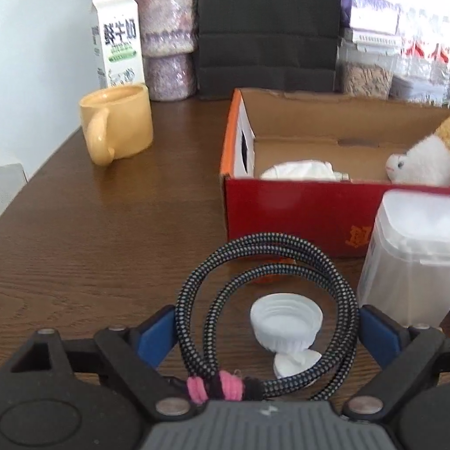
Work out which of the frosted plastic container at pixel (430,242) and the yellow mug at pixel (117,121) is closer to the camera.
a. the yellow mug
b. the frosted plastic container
b
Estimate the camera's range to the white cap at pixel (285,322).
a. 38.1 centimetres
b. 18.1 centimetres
b
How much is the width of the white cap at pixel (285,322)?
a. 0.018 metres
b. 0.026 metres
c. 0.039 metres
c
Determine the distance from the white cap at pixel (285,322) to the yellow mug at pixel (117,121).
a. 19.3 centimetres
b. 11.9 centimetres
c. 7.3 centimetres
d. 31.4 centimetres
d
